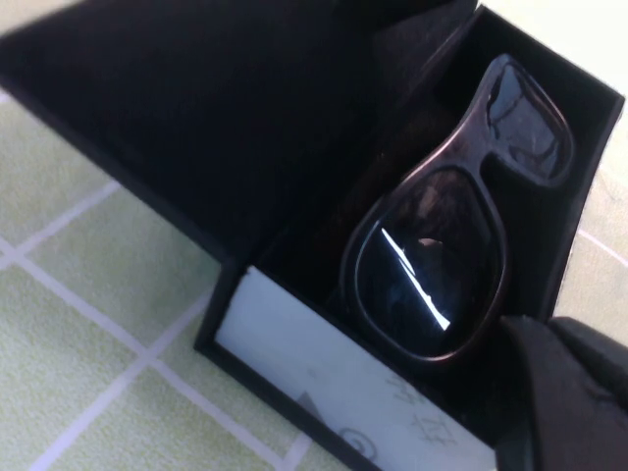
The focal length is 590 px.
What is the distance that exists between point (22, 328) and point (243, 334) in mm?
50

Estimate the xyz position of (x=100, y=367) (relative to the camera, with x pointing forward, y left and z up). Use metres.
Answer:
(0.136, 0.048, -0.028)

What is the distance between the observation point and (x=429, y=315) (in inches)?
5.78

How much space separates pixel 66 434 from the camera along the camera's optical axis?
0.126 m

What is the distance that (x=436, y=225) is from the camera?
16.2 centimetres

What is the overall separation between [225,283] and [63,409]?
4.3cm

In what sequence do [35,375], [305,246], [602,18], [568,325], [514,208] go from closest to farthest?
[568,325] → [35,375] → [305,246] → [514,208] → [602,18]

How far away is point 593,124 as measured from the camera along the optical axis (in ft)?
0.713

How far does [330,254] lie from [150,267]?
0.158 feet

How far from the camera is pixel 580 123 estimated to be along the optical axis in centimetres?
21.6

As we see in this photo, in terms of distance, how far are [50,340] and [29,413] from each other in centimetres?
1.7

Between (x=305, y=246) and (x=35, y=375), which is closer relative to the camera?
(x=35, y=375)

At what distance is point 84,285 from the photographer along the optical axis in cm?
14.7

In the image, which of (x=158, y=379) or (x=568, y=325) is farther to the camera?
(x=158, y=379)

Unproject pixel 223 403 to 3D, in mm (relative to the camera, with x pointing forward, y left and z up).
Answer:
(141, 21, -38)

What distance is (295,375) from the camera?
136mm

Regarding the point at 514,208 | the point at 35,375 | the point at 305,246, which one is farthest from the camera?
the point at 514,208

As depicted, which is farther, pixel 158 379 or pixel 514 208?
pixel 514 208

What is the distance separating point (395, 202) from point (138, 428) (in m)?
0.085

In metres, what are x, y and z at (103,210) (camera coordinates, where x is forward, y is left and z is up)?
(0.161, 0.056, 0.009)

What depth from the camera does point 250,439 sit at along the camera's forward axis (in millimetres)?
138

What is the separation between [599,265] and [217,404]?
0.170 m

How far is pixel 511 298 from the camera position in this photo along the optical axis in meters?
0.152
